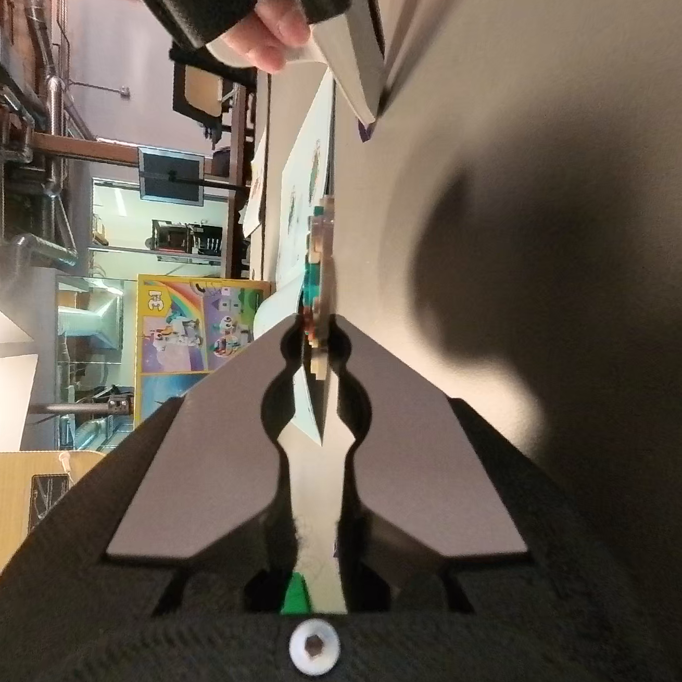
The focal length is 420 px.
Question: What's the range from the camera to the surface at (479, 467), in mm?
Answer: 79

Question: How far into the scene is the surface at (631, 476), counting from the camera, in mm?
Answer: 77

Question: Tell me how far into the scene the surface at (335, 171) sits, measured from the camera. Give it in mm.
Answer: 262

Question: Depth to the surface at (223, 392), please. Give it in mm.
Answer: 95

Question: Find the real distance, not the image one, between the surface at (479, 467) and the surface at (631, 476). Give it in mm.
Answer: 26

